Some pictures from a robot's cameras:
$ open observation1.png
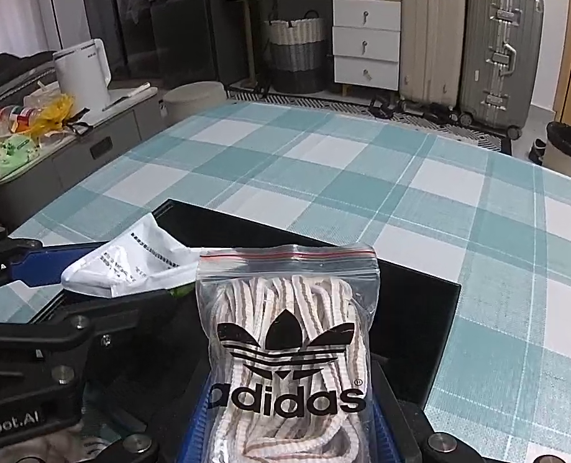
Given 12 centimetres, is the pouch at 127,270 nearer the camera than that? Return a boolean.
False

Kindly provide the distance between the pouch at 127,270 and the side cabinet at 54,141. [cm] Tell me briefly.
Estimated: 86.4 centimetres.

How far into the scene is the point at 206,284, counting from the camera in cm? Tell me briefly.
14.6 centimetres or so.

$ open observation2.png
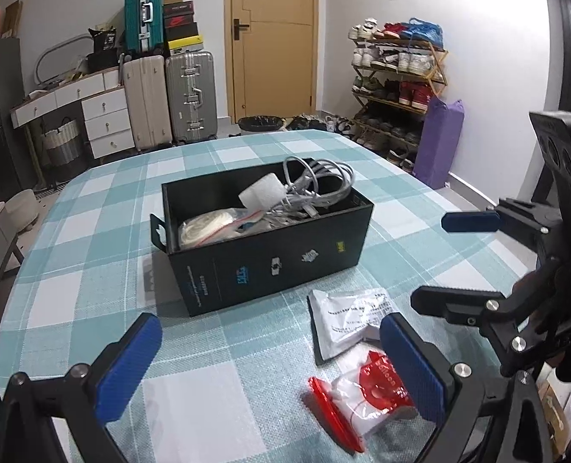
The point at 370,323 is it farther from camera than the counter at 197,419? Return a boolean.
True

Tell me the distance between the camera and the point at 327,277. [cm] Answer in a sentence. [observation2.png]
I'd estimate 25.1 centimetres.

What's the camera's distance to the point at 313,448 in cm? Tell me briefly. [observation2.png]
Maybe 12.4 centimetres.

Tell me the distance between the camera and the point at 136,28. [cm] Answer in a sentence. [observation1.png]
It's 230.2 centimetres away.

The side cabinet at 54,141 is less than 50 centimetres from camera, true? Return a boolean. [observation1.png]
False

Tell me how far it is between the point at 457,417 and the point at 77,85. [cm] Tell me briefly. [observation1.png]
113.7 centimetres

